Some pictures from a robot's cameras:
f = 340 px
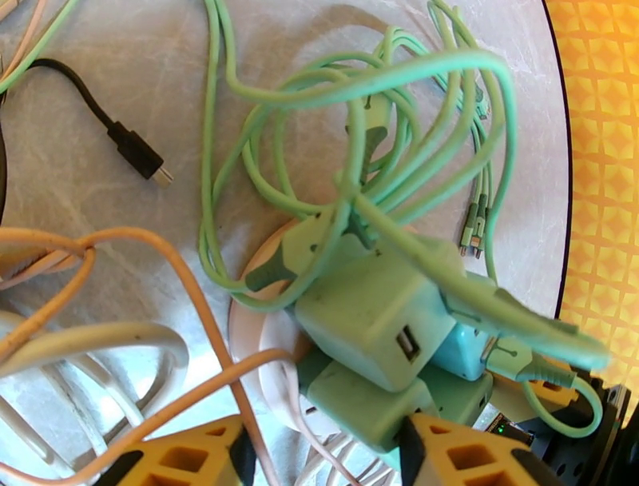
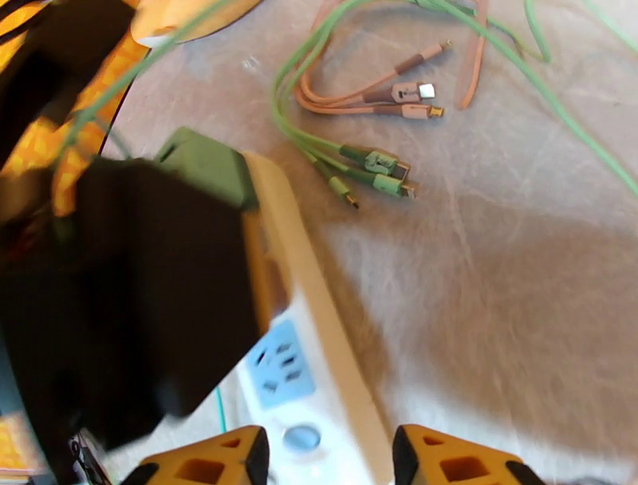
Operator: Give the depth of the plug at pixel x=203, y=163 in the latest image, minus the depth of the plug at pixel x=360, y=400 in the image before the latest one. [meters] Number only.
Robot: 0.047
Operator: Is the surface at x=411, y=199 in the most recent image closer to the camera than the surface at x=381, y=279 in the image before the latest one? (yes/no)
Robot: no
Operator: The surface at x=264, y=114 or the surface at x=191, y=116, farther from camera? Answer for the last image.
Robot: surface at x=191, y=116
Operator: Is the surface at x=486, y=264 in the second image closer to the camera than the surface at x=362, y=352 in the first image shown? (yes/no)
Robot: no
